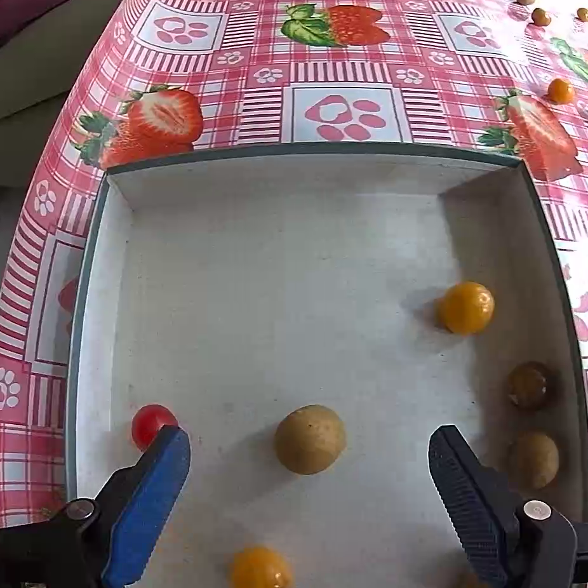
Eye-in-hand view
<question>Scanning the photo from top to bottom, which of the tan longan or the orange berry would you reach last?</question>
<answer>the tan longan</answer>
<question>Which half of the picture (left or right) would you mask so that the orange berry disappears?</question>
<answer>right</answer>
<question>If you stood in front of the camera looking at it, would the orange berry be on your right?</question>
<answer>no</answer>
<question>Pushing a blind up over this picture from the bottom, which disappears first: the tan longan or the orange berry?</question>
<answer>the tan longan</answer>
